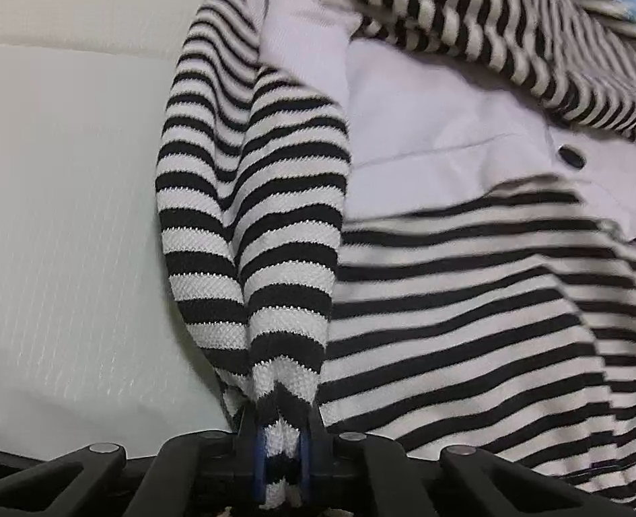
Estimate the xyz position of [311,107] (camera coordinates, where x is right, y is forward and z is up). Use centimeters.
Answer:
(-0.2, 21.2, 6.6)

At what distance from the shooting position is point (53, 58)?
21.1 centimetres

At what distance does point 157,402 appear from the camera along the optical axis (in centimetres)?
16.4

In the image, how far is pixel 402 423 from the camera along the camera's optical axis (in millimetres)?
174

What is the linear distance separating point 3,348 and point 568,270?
25.6 centimetres

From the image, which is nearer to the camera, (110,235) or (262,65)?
(110,235)

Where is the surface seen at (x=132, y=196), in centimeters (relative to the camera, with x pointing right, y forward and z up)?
(-7.5, 19.3, 2.6)

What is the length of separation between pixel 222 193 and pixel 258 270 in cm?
4.7

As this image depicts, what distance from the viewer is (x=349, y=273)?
0.654 ft

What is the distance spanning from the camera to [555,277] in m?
0.227

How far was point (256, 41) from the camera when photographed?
0.768ft

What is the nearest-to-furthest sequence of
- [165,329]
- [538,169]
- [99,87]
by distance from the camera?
1. [165,329]
2. [99,87]
3. [538,169]

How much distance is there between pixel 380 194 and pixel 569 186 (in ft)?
0.376

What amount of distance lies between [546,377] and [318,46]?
19.0 centimetres

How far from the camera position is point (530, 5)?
11.49 inches

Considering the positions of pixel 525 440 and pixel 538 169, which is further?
pixel 538 169

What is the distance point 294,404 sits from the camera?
0.135m

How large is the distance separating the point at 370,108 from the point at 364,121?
1.1 centimetres

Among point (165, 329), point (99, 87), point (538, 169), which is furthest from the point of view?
point (538, 169)

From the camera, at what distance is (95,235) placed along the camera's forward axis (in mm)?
182

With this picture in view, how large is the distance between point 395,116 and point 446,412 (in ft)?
0.474

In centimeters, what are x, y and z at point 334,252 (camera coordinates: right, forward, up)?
(0.5, 16.7, 0.2)

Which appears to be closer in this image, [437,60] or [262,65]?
[262,65]
